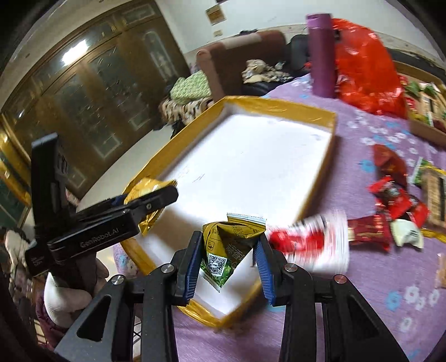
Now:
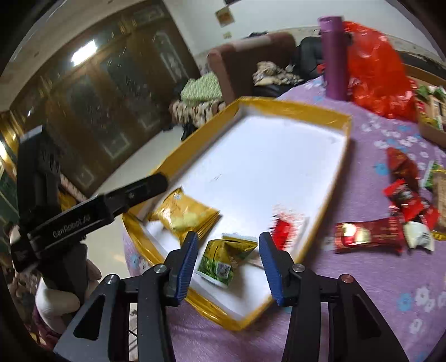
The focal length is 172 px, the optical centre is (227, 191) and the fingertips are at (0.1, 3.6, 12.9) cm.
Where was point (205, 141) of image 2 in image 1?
[190, 141]
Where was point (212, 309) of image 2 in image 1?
[195, 308]
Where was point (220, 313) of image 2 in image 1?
[202, 311]
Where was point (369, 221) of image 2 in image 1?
[353, 219]
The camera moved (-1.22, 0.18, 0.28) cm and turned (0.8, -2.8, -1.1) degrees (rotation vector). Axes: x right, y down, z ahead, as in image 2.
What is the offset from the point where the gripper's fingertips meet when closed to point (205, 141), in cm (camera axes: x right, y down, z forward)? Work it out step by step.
Match in image 1: (190, 141)
Lens distortion: small
With the camera's turn undone = (190, 141) rotated by (-0.8, 2.8, 1.1) degrees = (200, 143)
Disparity in x = 200 - 205 = -5 px, too small to triangulate
Depth ≈ 30.2 cm
Right of the camera ≈ -4.0 cm
Down from the camera ≈ -9.1 cm
From the fingertips = (right, down, depth) - fingertips = (-4.0, -9.1, 30.2) - (0.1, 3.6, 12.9) = (-4.1, -12.7, 17.3) cm
If I closed now, would that point be between the fingertips? no
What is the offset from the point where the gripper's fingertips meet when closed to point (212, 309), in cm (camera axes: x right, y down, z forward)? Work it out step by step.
Match in image 1: (195, 308)
Lens distortion: too large to triangulate
Depth ≈ 12.0 cm
Right of the camera ≈ -1.3 cm
Down from the camera ≈ 10.0 cm
From the fingertips = (right, down, depth) - fingertips = (-1.3, 10.0, 12.0) - (0.1, 3.6, 12.9) = (-1.4, 6.4, -0.9) cm
If I closed now, would that point be between the fingertips? no
